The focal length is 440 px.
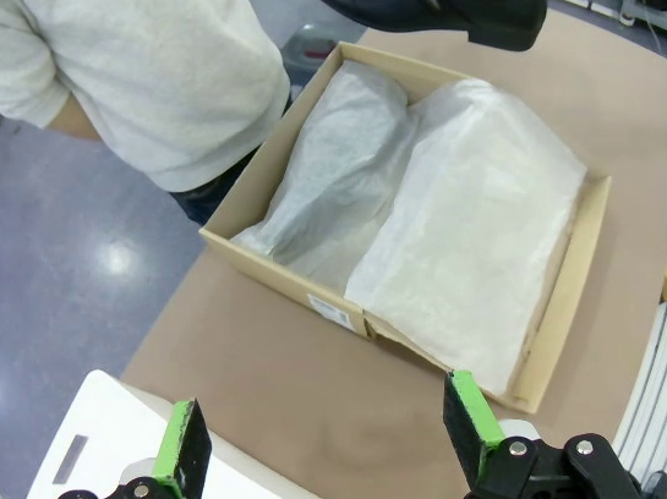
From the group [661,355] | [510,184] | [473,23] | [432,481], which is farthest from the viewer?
[661,355]

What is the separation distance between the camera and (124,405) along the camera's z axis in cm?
39.7

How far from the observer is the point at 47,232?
6.366 feet

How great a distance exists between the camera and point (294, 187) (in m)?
0.519

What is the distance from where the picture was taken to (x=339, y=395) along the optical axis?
50.7 cm

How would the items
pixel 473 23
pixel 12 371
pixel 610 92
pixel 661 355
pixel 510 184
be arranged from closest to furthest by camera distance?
pixel 473 23
pixel 510 184
pixel 661 355
pixel 610 92
pixel 12 371

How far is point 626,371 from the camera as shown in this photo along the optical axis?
1.491 ft

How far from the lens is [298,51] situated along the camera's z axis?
4.769 ft

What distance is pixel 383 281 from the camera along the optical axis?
42.8 centimetres

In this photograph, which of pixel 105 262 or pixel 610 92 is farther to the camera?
pixel 105 262

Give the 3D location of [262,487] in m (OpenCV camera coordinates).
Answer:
(-0.060, 0.207, 0.345)

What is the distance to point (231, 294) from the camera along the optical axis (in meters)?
0.583

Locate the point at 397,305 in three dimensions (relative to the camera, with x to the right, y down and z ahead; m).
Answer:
(0.062, 0.054, 0.429)

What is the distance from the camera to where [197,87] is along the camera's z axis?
607 mm

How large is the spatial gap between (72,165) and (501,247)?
231.3cm

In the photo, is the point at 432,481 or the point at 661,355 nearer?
the point at 432,481

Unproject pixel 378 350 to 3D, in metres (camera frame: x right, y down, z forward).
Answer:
(0.055, 0.120, 0.521)

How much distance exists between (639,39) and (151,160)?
239.7 cm

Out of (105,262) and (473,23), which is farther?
(105,262)

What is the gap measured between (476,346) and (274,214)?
0.888ft

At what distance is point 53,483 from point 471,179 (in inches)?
23.53

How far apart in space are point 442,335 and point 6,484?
2.108 m

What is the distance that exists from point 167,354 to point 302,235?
247 millimetres
